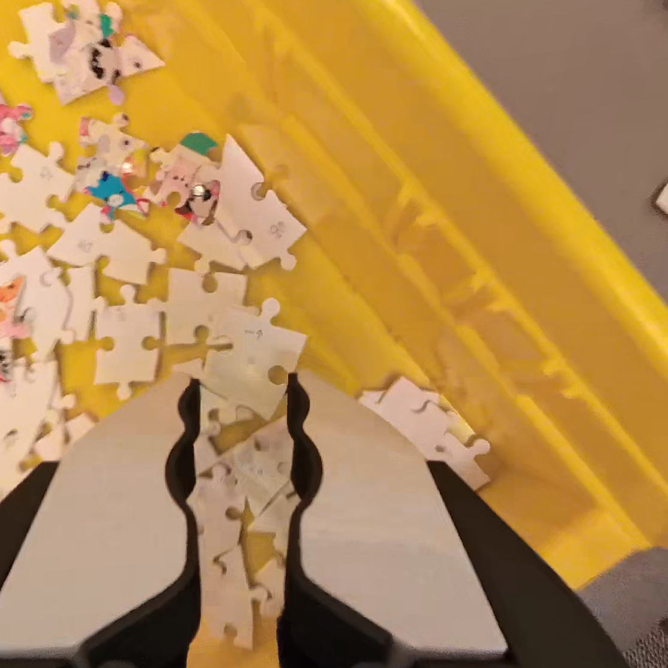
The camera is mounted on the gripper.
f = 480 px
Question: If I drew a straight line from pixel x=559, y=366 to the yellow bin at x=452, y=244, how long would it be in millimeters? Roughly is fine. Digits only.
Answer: 34

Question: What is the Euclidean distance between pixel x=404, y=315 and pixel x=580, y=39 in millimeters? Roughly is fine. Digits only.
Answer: 109

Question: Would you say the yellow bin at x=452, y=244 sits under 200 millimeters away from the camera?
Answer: yes

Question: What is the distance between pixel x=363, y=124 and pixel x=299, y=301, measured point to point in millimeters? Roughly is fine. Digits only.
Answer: 79

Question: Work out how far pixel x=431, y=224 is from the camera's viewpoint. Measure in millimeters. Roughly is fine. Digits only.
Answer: 114

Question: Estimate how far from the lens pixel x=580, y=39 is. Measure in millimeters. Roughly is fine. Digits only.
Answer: 193

